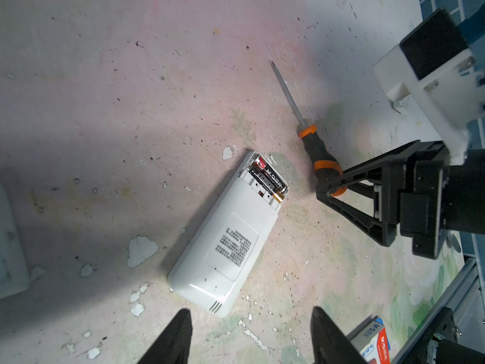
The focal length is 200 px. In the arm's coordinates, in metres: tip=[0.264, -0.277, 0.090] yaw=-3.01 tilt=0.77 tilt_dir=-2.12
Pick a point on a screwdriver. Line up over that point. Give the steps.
Screwdriver: pixel (326, 166)
Spot straight below the gripper: (202, 284)
Error right in the picture ≈ 0.132 m
Error up in the picture ≈ 0.096 m
Picture right, in the arm's axes = (cos(yaw), sin(yaw)) = (cos(-3.01), sin(-3.01)) = (-0.991, -0.131)
Picture up, in the arm's axes = (-sin(yaw), cos(yaw)) = (0.131, -0.991)
Move = error right × picture right + error up × picture up = 0.132 × (-0.991, -0.131) + 0.096 × (0.131, -0.991) = (-0.118, -0.112) m
Goal = tip + move = (0.264, -0.277) + (-0.118, -0.112) = (0.146, -0.389) m
Length of the move = √((-0.118)² + (-0.112)²) = 0.163 m
Lined up already (within 0.02 m)? 0.163 ≥ 0.02, so no
